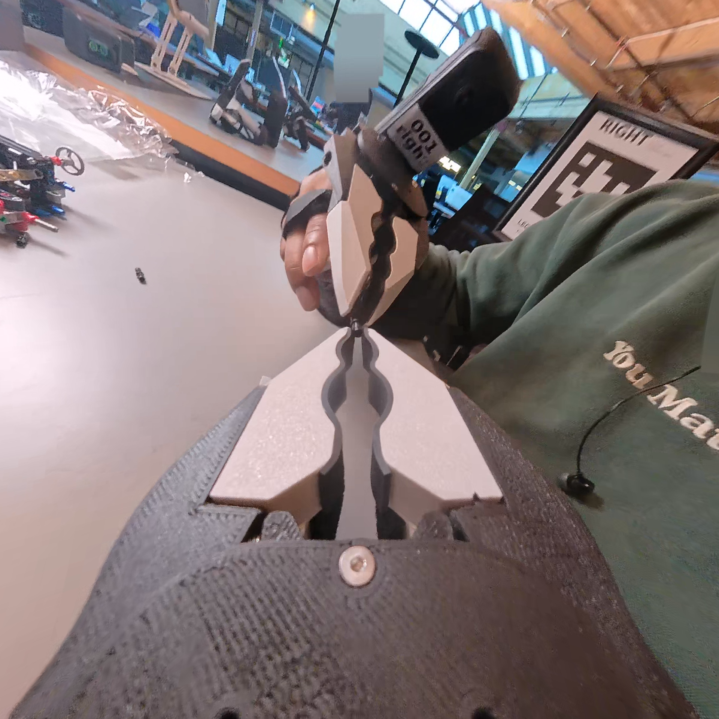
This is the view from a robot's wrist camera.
Q1. How far off is the green sleeve seen at x=564, y=272 from whoever took this picture, in centimetres? Just the number.
A1. 32.2

Q2. Find how much deeper the surface at x=215, y=202 is than the surface at x=203, y=440 in this image. [centimetres] Just the number.
A2. 41.7

Q3. what depth is the surface at x=367, y=194 at
[centimetres] Just the number.
A3. 18.3

Q4. Would you say the surface at x=587, y=291 sits under 60 centimetres away from the camera?
A4. Yes.

Q5. Which is the far one, the surface at x=536, y=490 or the surface at x=21, y=123?
A5. surface at x=21, y=123

Q6. Report the depth value at the surface at x=152, y=18. [centimetres] Just the number.
A6. 295.6

